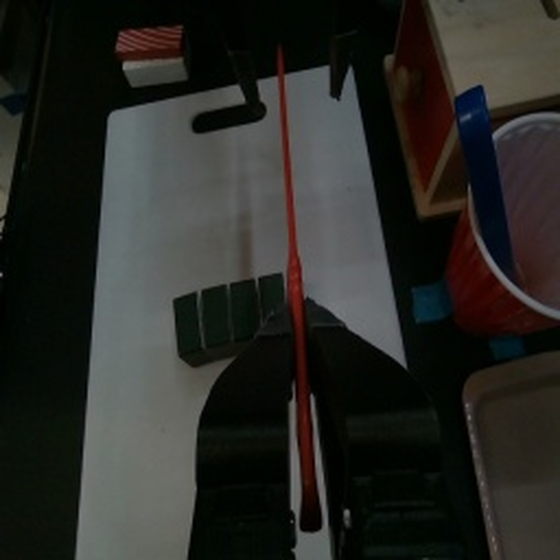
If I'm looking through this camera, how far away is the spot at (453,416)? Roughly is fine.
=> 10 in or so.
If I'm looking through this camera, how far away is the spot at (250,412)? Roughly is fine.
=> 3 in or so.
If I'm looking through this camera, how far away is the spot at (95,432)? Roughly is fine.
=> 11 in or so.
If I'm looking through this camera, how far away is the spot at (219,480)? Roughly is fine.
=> 3 in or so.
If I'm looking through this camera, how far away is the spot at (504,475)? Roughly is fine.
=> 10 in or so.
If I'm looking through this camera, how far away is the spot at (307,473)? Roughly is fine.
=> 4 in or so.
